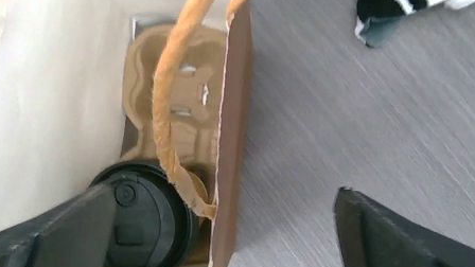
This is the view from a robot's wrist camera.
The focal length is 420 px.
Query: The bag at 21,99 is to the right of the end effector, true? True or false?
Result: False
